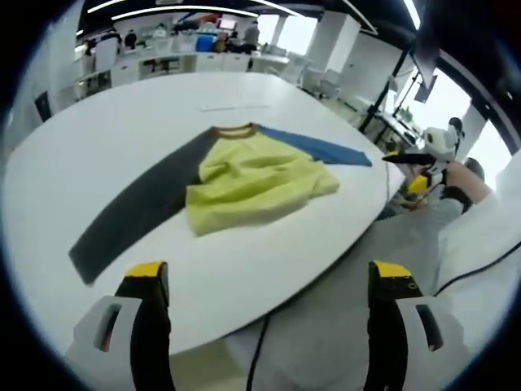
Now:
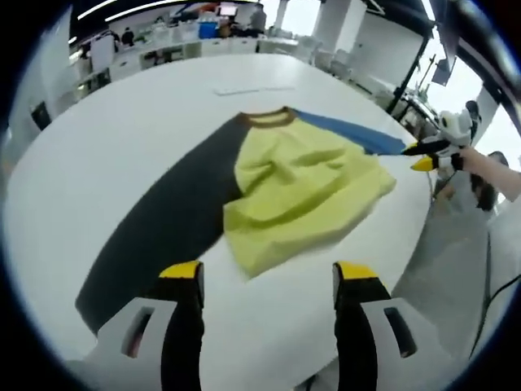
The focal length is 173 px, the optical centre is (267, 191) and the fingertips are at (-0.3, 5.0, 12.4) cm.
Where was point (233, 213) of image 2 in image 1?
[192, 193]
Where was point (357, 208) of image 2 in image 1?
[287, 199]
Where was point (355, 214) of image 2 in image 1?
[283, 204]
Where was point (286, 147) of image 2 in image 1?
[241, 154]
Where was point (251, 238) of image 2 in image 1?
[202, 210]
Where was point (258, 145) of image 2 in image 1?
[221, 151]
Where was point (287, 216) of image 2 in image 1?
[231, 199]
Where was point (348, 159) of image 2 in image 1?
[294, 165]
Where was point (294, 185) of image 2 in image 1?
[239, 179]
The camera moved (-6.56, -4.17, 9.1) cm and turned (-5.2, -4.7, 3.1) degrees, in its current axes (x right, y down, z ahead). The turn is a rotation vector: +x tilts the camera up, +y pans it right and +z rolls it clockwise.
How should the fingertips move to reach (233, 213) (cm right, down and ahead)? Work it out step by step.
Match in image 1: (192, 193)
Lens distortion: small
With the camera's turn undone = (192, 193) rotated by (5.2, 4.7, -3.1) degrees = (208, 181)
Disparity in y = 181 - 213 = -32 px
Pixels from centre = 181 - 191 = -10 px
Depth = (focal length × move down - pixels from centre × move ahead) / disparity = (173 × (-4.17) - (-10) × 9.1) / (-32) = (-721.41 - (-91)) / (-32) = -630.41 / (-32) = 19.7 cm
Right of the camera ≈ -4.0 cm
Down from the camera ≈ 2.6 cm
From the fingertips = (right, down, depth) - fingertips = (-4.0, 2.6, 19.7) - (-0.3, 5.0, 12.4) = (-3.7, -2.4, 7.3) cm
Between the fingers? no
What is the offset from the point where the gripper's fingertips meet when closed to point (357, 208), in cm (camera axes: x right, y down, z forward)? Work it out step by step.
Match in image 1: (287, 199)
Lens distortion: too large to triangulate
Depth by eye ≈ 22.4 cm
Right of the camera ≈ 12.9 cm
Down from the camera ≈ 2.6 cm
From the fingertips = (right, down, depth) - fingertips = (12.9, 2.6, 22.4) - (-0.3, 5.0, 12.4) = (13.2, -2.4, 10.0) cm
Between the fingers? no
